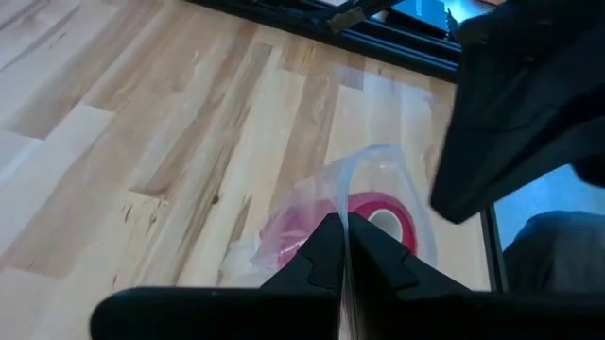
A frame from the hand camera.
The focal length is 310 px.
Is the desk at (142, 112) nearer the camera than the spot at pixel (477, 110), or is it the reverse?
The spot at pixel (477, 110).
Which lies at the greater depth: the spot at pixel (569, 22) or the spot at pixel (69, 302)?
The spot at pixel (69, 302).
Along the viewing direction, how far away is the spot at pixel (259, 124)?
34.8 centimetres.
